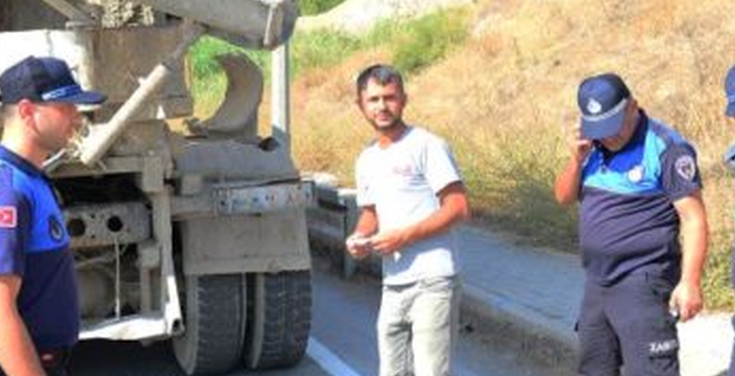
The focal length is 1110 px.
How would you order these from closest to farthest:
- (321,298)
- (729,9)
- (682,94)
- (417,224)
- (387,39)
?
(417,224)
(321,298)
(682,94)
(729,9)
(387,39)

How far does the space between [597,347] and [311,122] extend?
43.5 feet

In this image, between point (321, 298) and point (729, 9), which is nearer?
point (321, 298)

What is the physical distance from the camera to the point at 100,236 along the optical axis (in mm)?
5352

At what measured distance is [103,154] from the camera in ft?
16.1

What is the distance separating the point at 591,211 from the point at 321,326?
3.25 m

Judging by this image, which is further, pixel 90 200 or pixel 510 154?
pixel 510 154

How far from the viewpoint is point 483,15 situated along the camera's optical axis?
912 inches

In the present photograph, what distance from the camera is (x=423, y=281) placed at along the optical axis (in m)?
4.42

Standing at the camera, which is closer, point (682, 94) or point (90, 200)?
point (90, 200)

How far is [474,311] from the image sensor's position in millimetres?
7261

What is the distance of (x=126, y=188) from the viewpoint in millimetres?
5679

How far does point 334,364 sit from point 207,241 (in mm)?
1222

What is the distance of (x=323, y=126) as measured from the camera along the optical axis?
54.9 ft

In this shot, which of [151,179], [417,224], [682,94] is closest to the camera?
[417,224]

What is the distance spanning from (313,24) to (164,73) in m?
30.7

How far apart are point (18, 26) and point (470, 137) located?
9.09 meters

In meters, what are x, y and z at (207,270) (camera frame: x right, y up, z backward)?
(-0.83, -0.42, -5.69)

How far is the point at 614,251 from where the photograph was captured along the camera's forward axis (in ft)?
14.7

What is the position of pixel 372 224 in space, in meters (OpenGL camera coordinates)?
(0.02, -0.15, -4.67)

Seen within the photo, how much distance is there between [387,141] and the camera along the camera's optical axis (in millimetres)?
4605

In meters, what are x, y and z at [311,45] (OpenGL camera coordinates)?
(-1.45, 3.65, -28.16)

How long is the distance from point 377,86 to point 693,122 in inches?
246
